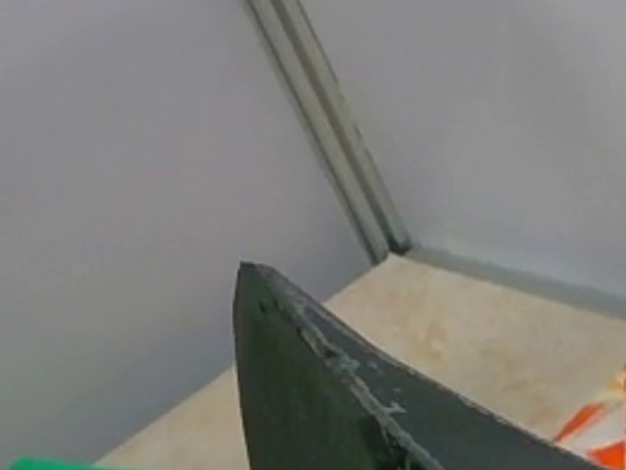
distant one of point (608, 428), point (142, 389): Point (142, 389)
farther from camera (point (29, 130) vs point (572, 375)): Point (29, 130)
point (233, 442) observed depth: 73.2 centimeters
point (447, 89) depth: 76.2 centimeters
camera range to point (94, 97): 79.8 centimeters
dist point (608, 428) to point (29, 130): 44.6 centimeters
